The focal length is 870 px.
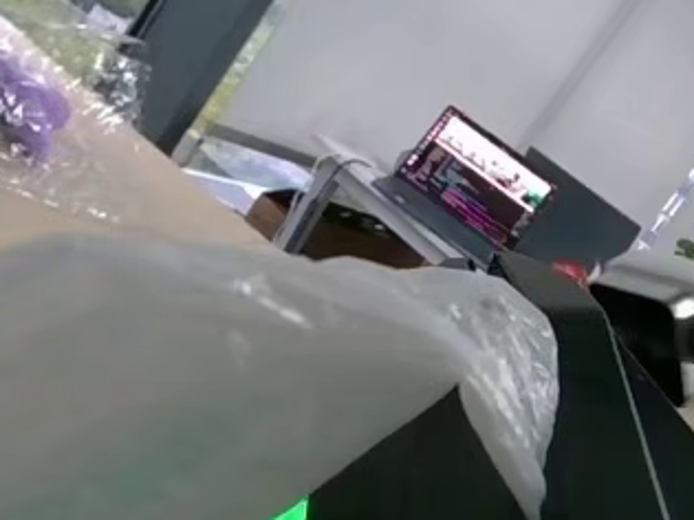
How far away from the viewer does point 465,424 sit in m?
0.065

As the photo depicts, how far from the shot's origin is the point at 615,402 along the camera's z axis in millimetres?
66

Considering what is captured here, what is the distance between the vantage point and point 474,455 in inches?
2.46

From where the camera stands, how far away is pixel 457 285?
2.99 inches

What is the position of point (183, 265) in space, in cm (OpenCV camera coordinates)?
(-1.6, 0.0, 8.8)

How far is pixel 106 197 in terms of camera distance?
580mm

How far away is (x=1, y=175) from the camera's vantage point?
512 mm

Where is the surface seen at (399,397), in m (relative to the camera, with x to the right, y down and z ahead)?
(0.004, 0.011, 0.068)

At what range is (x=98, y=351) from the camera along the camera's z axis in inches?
3.41

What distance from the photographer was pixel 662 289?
10.40 inches

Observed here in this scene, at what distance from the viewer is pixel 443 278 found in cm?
7.8
